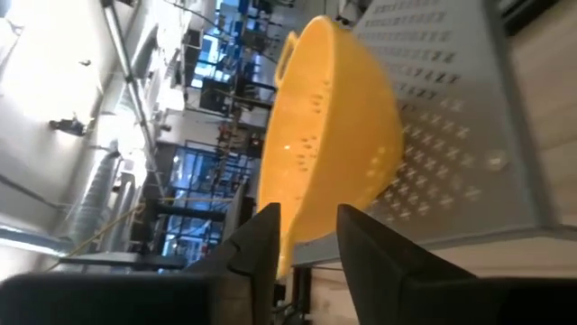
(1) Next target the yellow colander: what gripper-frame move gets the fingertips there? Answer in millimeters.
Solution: right: 13mm, up: 15mm, forward: 43mm
